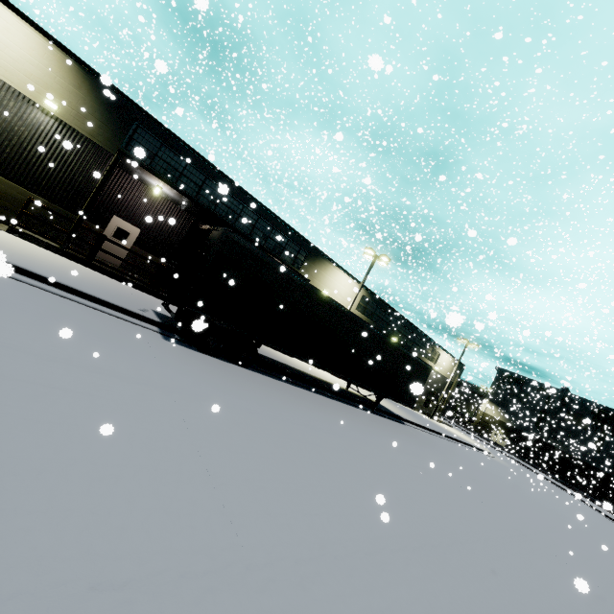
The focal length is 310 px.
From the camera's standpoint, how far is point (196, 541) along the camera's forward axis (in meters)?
2.82

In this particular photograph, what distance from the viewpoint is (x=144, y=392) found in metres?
5.15

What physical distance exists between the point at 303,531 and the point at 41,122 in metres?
18.5

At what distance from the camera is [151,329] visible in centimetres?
942

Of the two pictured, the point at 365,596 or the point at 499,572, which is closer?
the point at 365,596

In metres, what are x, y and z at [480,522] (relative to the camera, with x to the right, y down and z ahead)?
(4.38, 5.45, 7.76)

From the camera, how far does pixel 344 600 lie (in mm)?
3057

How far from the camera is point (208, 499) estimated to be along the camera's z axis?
11.3 feet

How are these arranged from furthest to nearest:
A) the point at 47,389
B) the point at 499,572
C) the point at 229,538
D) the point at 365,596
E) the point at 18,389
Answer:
the point at 499,572 → the point at 47,389 → the point at 18,389 → the point at 365,596 → the point at 229,538

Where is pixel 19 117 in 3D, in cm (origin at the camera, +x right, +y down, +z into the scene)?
(-1215, -801, 1298)

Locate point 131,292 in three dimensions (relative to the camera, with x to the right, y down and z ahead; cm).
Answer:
(-725, -62, 1272)

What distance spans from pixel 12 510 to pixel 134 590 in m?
1.07

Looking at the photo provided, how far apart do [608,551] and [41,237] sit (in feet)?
89.3

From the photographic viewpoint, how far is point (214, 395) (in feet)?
22.1

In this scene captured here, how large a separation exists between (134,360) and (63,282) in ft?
13.1

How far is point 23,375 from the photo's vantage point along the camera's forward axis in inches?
153

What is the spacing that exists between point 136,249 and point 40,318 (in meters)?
13.7

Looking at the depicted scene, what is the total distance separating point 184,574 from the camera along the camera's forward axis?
246cm

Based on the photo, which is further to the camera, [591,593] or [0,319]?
[591,593]

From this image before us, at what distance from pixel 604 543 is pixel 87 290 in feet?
78.6

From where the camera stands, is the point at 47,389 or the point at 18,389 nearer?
the point at 18,389

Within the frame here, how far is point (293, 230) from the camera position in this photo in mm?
21422

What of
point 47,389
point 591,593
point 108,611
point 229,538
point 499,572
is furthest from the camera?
point 591,593
